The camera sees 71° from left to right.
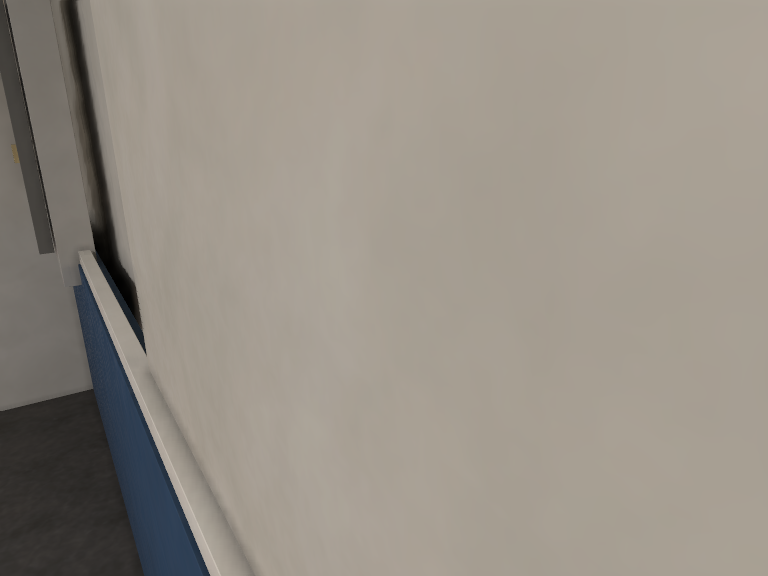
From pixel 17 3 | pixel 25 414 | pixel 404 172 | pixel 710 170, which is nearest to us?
pixel 710 170

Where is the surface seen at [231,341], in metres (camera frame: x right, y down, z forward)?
(-0.173, 0.061, 0.608)

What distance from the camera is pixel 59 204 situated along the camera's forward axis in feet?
7.739

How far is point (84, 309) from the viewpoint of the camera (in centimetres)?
275.8

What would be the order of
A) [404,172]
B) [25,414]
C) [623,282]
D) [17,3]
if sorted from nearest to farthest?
[623,282]
[404,172]
[17,3]
[25,414]

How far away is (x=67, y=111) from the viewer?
90.07 inches

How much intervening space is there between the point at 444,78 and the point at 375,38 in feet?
0.196

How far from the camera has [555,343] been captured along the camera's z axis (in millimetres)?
205

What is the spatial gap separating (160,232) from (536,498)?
0.779 m

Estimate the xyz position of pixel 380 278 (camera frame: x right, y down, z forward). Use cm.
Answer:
(-0.2, -0.5, 30.7)

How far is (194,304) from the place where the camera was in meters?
0.739

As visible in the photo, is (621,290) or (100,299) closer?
(621,290)

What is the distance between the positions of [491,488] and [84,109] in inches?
122.81

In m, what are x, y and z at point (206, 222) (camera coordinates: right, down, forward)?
(-0.201, -0.074, 0.608)

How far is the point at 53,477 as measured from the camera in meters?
3.038

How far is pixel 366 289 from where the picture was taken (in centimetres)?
32.3

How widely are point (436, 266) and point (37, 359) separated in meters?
4.315

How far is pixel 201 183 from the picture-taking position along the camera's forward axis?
1.958ft

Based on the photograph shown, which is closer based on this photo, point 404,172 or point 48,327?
point 404,172

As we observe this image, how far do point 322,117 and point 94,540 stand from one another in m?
2.945

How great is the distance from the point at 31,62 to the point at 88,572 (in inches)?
86.90

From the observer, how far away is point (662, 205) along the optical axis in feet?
0.527

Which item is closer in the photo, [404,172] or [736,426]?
[736,426]
